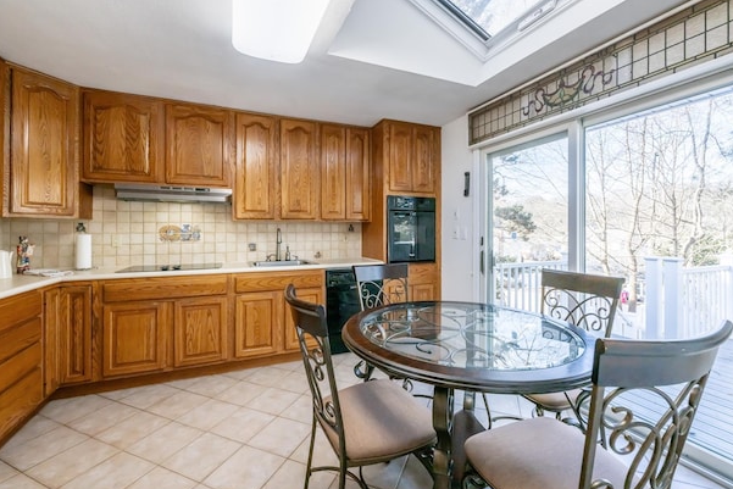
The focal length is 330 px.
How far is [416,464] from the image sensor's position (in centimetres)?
170

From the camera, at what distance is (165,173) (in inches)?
110

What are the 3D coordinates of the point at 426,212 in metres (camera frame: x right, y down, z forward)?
(0.65, -0.35, 3.54)

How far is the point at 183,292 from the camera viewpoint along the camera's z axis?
2626 millimetres

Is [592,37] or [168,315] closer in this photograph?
[592,37]

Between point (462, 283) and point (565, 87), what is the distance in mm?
1877

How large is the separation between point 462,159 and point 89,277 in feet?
10.8

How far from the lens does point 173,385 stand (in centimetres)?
260

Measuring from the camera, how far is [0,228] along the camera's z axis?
97.8 inches

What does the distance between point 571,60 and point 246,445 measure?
3.10m

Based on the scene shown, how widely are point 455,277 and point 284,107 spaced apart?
236 cm

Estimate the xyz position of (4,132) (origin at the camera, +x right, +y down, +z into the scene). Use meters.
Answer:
(-2.38, -0.74, 2.14)

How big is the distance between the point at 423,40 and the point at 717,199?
1.97 meters

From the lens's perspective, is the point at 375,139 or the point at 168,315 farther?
the point at 375,139

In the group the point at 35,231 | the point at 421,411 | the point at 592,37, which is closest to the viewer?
the point at 421,411

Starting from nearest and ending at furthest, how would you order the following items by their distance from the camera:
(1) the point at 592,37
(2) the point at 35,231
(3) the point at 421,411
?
(3) the point at 421,411, (1) the point at 592,37, (2) the point at 35,231

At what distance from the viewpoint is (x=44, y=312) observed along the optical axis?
218 centimetres

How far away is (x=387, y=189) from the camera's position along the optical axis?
3.35 meters

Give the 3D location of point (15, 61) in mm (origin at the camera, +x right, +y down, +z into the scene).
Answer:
(-2350, -1227, 2167)

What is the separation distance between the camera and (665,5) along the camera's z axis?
159 cm

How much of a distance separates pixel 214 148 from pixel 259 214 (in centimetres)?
70

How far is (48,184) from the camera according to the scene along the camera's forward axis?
93.9 inches

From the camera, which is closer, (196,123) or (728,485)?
(728,485)
